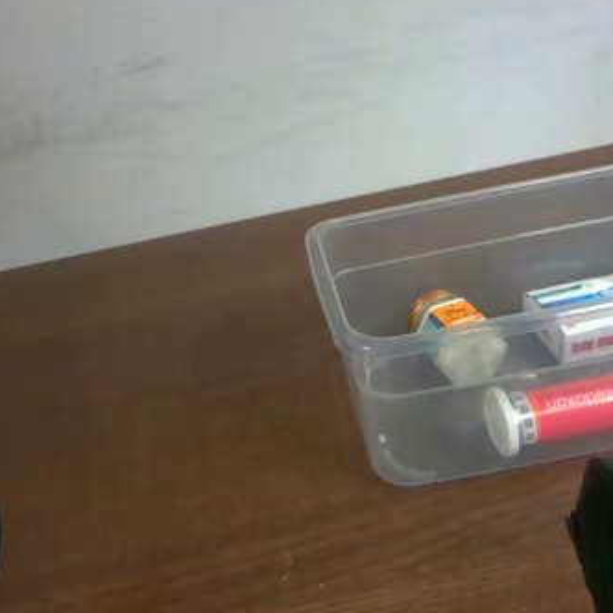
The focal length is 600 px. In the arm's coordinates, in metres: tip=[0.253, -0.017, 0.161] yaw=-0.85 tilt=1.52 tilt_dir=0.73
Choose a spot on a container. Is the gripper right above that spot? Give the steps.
Container: at (497, 242)
Going straight down, the gripper lands: below the image
Error right in the image: about 0.112 m
Error up in the image: about 0.267 m
Image right, in the arm's axes = (cos(yaw), sin(yaw)) = (cos(-0.85), sin(-0.85)) = (0.660, -0.751)
Image up, in the arm's axes = (-sin(yaw), cos(yaw)) = (0.751, 0.660)
Move = error right * image right + error up * image up = 0.112 * (0.660, -0.751) + 0.267 * (0.751, 0.660) = (0.274, 0.092) m
New position = tip + move = (0.253, -0.017) + (0.274, 0.092) = (0.527, 0.075) m
Length of the move = sqrt(0.274^2 + 0.092^2) = 0.289 m
Lined up (within 0.02 m)? 0.289 >= 0.02, so no
